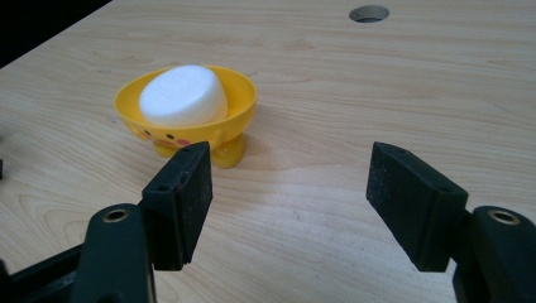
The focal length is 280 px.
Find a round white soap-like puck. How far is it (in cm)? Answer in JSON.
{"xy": [183, 99], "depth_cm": 19.7}
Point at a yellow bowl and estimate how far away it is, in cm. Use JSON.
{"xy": [220, 133], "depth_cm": 19.1}
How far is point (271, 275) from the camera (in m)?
0.170
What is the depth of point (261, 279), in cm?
17.0
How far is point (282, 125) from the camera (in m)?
0.251
